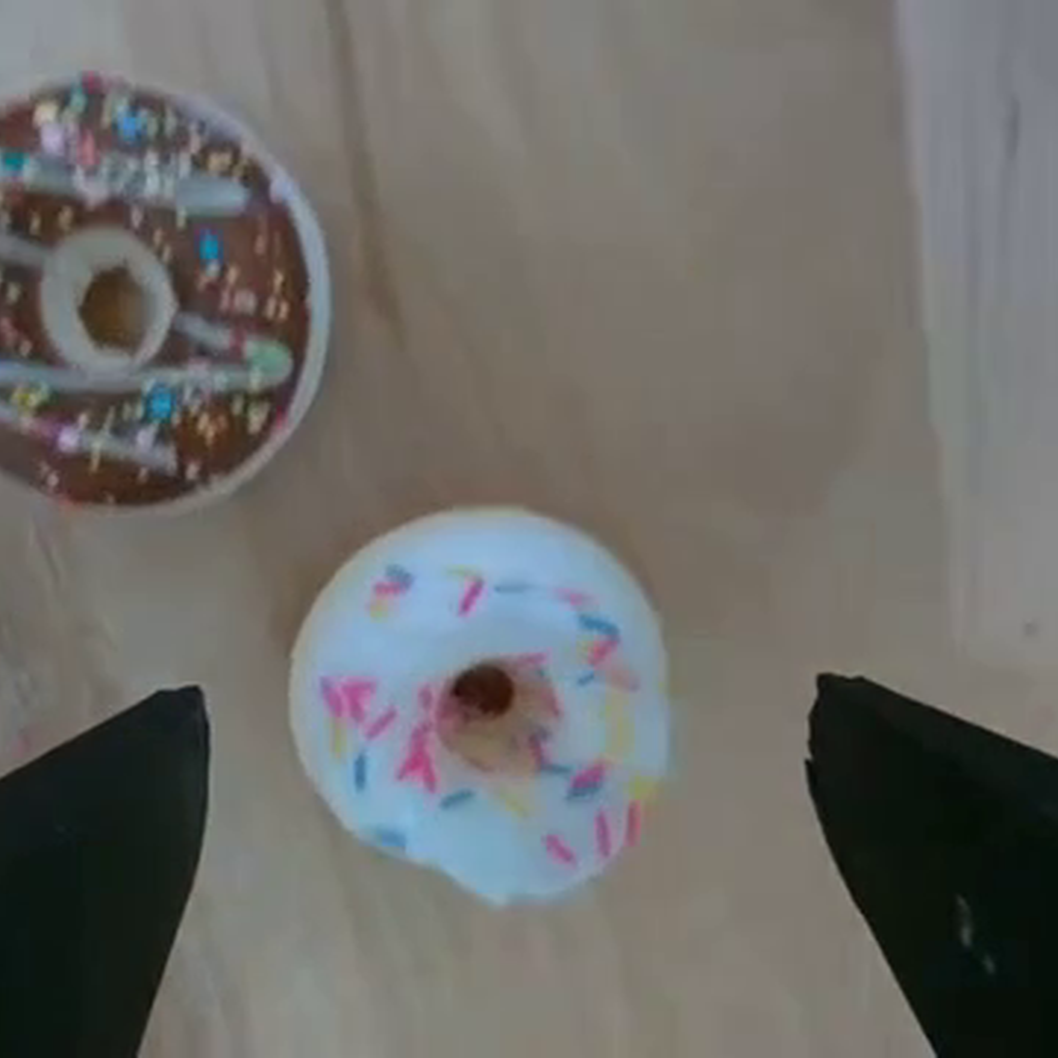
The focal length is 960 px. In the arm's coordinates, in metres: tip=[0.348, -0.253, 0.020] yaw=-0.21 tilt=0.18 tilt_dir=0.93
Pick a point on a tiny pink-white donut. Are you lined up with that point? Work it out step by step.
Tiny pink-white donut: at (480, 706)
Spot straight below the gripper: (490, 681)
Gap right in the picture ≈ -0.001 m
Gap up in the picture ≈ -0.003 m
Picture right, in the arm's axes = (cos(yaw), sin(yaw)) = (cos(-0.21), sin(-0.21)) = (0.978, -0.208)
Picture up, in the arm's axes = (-sin(yaw), cos(yaw)) = (0.208, 0.978)
Move = gap right * picture right + gap up * picture up = -0.001 * (0.978, -0.208) + (-0.003) * (0.208, 0.978) = (-0.002, -0.003) m
New position = tip + move = (0.348, -0.253) + (-0.002, -0.003) = (0.346, -0.256) m
Distance to move = sqrt((-0.002)^2 + (-0.003)^2) = 0.004 m
Lined up (within 0.02 m)? 0.004 < 0.02, so yes
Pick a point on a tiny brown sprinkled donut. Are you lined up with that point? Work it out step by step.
Tiny brown sprinkled donut: at (116, 295)
Spot straight below the gripper: (490, 681)
Gap right in the picture ≈ -0.043 m
Gap up in the picture ≈ 0.046 m
Picture right, in the arm's axes = (cos(yaw), sin(yaw)) = (cos(-0.21), sin(-0.21)) = (0.978, -0.208)
Picture up, in the arm's axes = (-sin(yaw), cos(yaw)) = (0.208, 0.978)
Move = gap right * picture right + gap up * picture up = -0.043 * (0.978, -0.208) + 0.046 * (0.208, 0.978) = (-0.032, 0.054) m
New position = tip + move = (0.348, -0.253) + (-0.032, 0.054) = (0.316, -0.199) m
Distance to move = sqrt((-0.032)^2 + 0.054^2) = 0.063 m
Lined up (within 0.02 m)? 0.063 >= 0.02, so no
